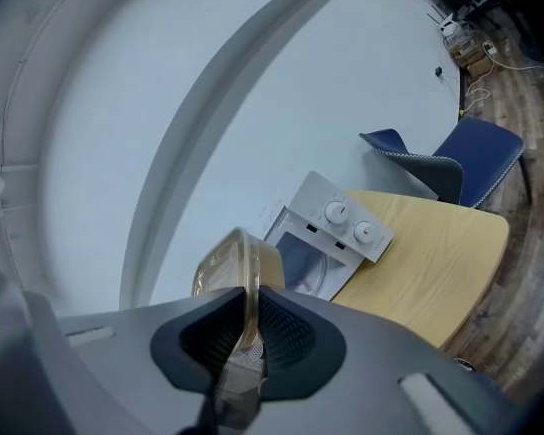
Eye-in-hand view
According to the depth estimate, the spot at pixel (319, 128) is 63.9 cm from the camera.
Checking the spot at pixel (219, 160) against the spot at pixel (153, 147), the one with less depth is the spot at pixel (153, 147).
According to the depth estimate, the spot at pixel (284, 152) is 66.1 cm from the camera.
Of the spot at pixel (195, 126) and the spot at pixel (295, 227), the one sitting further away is the spot at pixel (195, 126).
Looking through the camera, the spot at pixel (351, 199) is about 26.8 cm away.
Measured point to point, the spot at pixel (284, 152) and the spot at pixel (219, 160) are 30.6 cm apart.
